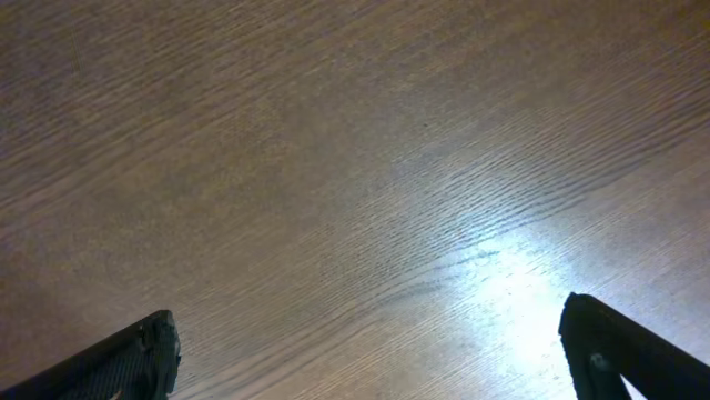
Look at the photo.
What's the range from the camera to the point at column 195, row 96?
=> 200 millimetres
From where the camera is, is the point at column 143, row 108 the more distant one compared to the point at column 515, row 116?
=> No
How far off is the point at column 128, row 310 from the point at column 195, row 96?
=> 137 millimetres
